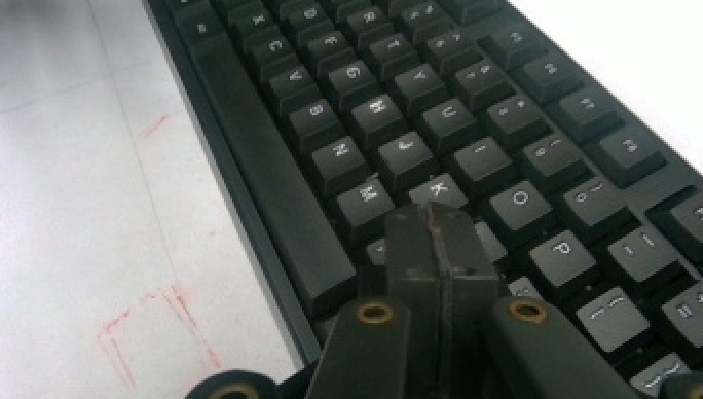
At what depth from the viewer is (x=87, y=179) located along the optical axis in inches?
6.84

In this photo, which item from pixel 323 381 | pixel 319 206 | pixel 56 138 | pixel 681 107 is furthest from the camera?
pixel 56 138

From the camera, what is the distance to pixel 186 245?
15.5cm

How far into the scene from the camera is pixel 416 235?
87 millimetres

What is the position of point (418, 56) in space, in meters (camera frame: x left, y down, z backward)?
(-0.025, -0.052, -0.162)

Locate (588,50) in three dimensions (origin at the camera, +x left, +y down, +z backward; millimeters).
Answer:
(-100, -63, -183)

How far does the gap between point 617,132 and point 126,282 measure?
0.16 m

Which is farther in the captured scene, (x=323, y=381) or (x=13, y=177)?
(x=13, y=177)

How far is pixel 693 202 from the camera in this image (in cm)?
11.9

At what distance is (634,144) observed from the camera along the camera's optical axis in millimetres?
131

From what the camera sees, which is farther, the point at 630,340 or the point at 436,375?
the point at 630,340

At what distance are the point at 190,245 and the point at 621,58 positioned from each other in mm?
184

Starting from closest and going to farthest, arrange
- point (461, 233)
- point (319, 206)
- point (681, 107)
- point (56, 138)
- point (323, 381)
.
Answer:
point (323, 381), point (461, 233), point (319, 206), point (681, 107), point (56, 138)

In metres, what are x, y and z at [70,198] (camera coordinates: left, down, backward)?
(0.102, 0.000, -0.170)

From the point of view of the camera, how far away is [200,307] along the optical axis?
0.468 feet

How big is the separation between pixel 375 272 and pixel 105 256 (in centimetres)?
11.3

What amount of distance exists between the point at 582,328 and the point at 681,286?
30 millimetres

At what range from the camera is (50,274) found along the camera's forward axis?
154mm

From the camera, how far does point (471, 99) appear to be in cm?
14.8

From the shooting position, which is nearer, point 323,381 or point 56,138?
point 323,381

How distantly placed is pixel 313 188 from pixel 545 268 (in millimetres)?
73

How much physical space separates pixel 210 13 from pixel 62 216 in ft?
0.32

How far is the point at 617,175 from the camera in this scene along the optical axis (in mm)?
128
